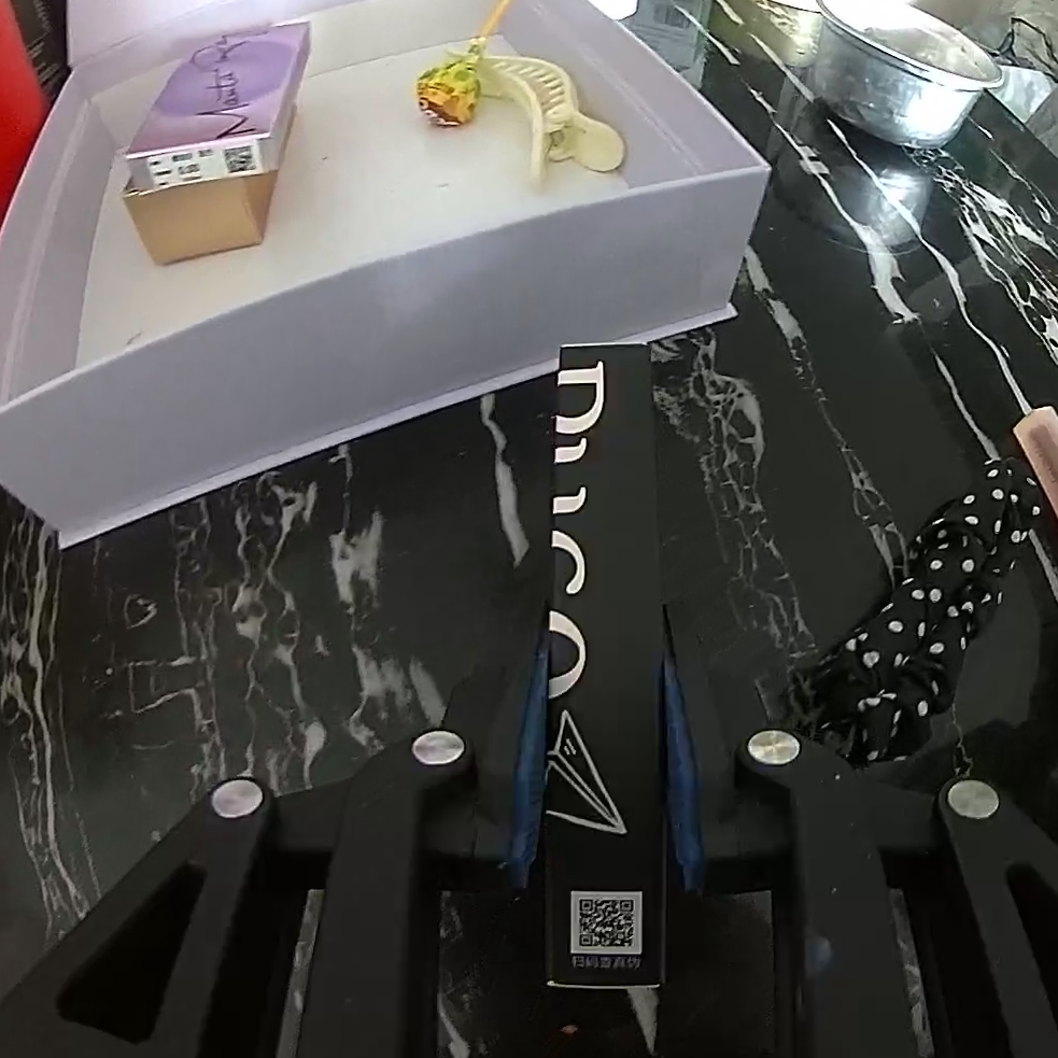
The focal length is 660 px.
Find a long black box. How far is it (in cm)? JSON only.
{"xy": [603, 835], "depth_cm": 8.8}
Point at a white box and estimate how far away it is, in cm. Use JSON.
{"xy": [118, 384], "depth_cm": 12.0}
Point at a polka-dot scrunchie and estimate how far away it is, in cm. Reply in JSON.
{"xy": [866, 700], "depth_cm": 12.4}
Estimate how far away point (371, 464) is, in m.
0.170
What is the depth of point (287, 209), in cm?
21.6
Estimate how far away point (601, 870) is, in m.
0.085
